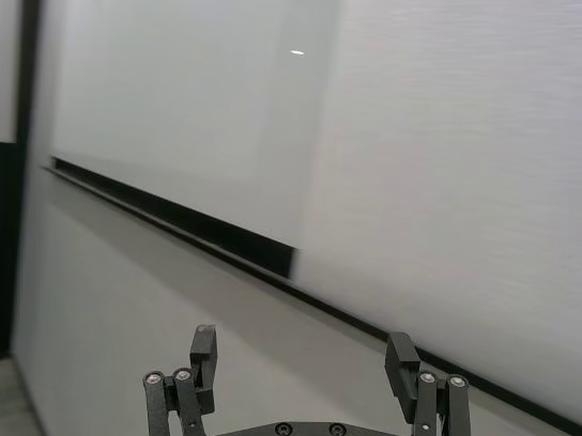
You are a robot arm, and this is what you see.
Prompt: How far does the camera sit from point (358, 346) (inches)? Round it.
Response: 19 inches

Prompt: how far apart point (415, 71) and point (542, 282)
Report lengths in inches. Round it.
Response: 9 inches

Prompt: How far does point (542, 282) lie from the point of view of this shot (inches)? Round it.
Response: 15 inches

Prompt: Does point (358, 377) or point (571, 41) sit farther from the camera?
Response: Point (358, 377)

